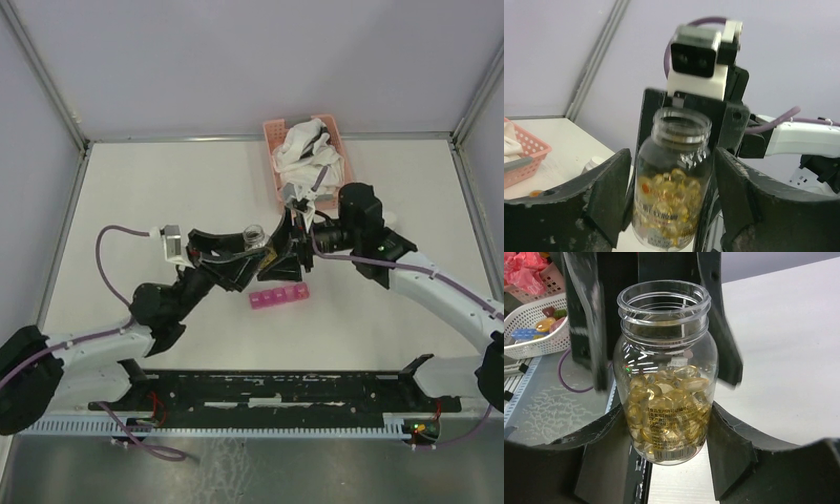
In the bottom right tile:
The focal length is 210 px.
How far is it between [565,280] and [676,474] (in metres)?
0.347

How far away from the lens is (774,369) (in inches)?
16.55

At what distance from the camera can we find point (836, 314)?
44.4cm

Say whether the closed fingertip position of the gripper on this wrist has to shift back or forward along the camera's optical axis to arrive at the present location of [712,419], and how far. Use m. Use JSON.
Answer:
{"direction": "back", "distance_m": 0.031}

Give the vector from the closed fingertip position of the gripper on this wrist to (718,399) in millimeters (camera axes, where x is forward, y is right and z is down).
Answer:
(277, 97, 26)

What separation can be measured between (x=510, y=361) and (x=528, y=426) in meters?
0.388

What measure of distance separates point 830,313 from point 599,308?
532 mm

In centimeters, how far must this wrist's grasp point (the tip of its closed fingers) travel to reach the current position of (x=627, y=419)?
4.2

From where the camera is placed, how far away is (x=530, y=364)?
28.46 inches

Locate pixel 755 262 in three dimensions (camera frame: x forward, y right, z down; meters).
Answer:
(0.617, 0.253, -0.353)

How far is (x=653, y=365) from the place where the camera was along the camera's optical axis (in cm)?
8.8

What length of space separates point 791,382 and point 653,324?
0.400 meters

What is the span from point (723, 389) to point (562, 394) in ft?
1.468

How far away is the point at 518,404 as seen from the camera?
0.623 m

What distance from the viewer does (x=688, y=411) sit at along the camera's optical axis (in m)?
0.097

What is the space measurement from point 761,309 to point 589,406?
505 mm

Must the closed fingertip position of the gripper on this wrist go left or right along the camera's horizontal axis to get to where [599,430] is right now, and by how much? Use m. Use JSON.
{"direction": "left", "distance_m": 0.029}

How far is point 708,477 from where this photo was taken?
353 mm

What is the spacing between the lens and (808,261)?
579 millimetres

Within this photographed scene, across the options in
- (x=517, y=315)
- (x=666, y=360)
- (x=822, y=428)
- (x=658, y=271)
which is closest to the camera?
(x=666, y=360)

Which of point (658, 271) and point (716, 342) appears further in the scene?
point (658, 271)

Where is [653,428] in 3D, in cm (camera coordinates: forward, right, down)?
(10.1, -0.9, 2.4)

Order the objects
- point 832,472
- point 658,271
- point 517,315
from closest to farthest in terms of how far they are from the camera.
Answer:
point 832,472, point 658,271, point 517,315

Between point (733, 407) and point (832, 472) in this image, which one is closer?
point (832, 472)

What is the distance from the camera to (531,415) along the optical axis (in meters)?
0.577

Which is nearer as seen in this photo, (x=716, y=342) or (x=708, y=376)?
(x=708, y=376)

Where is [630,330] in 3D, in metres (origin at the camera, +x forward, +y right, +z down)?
(0.076, -0.015, -0.018)
